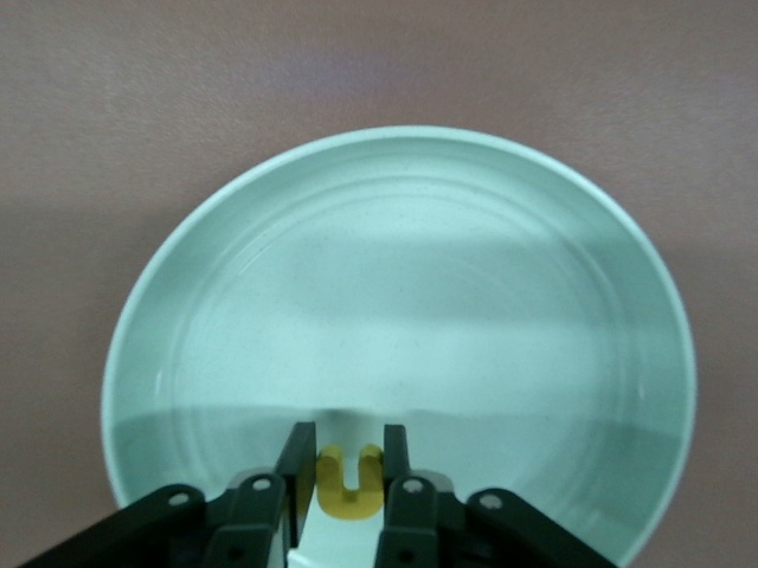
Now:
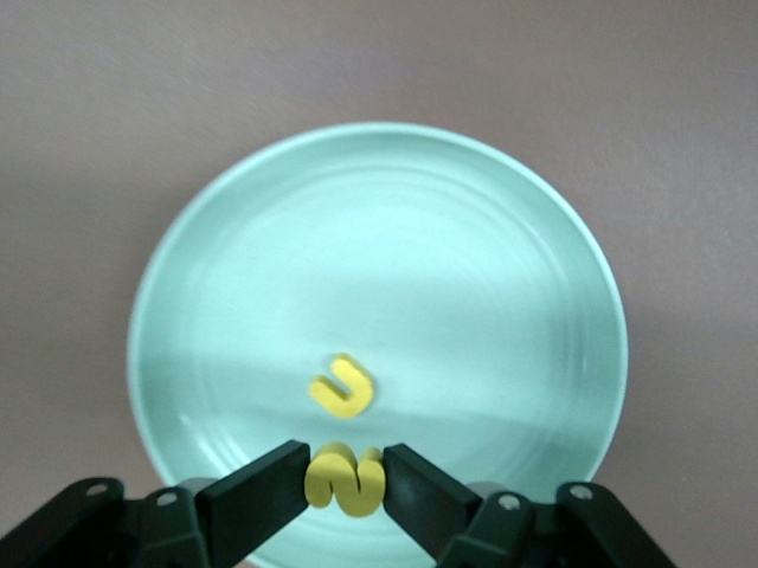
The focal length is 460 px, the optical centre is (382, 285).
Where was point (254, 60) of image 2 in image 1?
[191, 76]
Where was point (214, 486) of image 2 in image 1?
on the gripper
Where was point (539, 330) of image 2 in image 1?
[582, 339]
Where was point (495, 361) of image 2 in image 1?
[536, 381]
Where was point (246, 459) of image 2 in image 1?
hidden
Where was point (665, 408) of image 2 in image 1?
[733, 398]
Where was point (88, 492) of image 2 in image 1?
on the gripper
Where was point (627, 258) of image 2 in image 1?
[668, 236]
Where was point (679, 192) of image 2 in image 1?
[719, 149]
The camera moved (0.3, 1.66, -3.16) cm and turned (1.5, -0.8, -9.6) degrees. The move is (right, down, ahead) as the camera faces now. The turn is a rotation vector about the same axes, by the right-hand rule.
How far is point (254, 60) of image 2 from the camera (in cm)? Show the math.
Match in image 1: (191, 76)
Lens distortion: small
Corrected for the turn = (191, 76) rotated by (-1.5, 0.8, 9.6) degrees = (237, 64)
Parallax in x = 237 - 254 = -17 px
Pixels from centre = 237 - 382 = -145 px
Depth = (focal length * move right - pixels from centre * move ahead) / parallax = (460 * 0.3 - (-145) * (-3.16)) / (-17) = (138 - 458.2) / (-17) = -320.2 / (-17) = 18.8 cm
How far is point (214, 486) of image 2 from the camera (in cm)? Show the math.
Match in image 1: it moves with the camera, so can't triangulate
Estimated depth ≈ 11.4 cm
